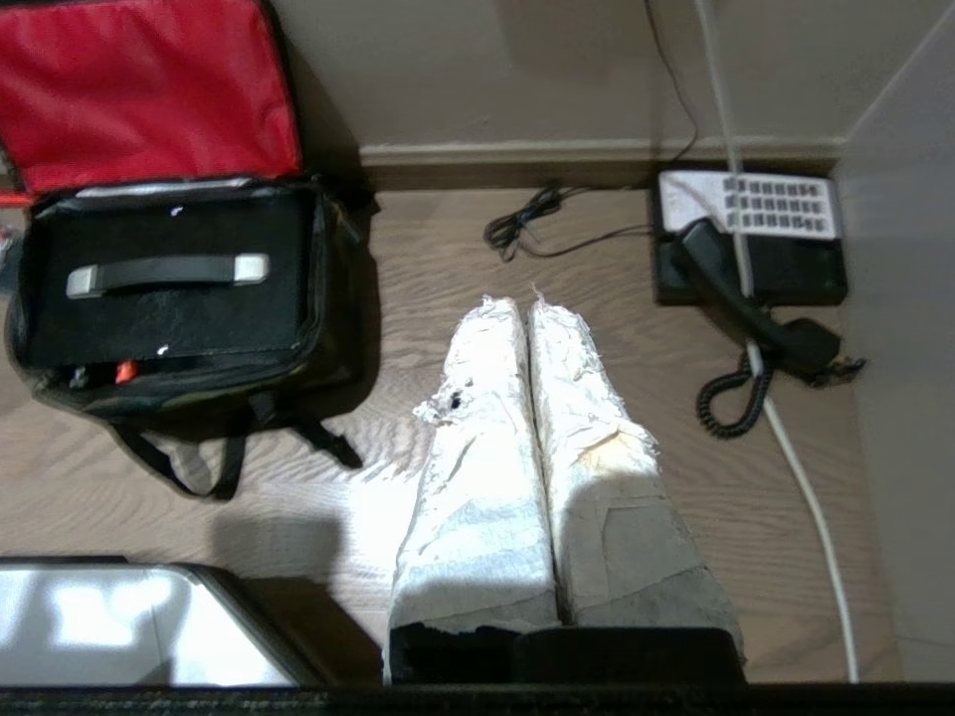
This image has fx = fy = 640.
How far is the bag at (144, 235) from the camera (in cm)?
64.6
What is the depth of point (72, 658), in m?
0.43
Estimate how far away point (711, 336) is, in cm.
75.1
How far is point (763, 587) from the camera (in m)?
0.67
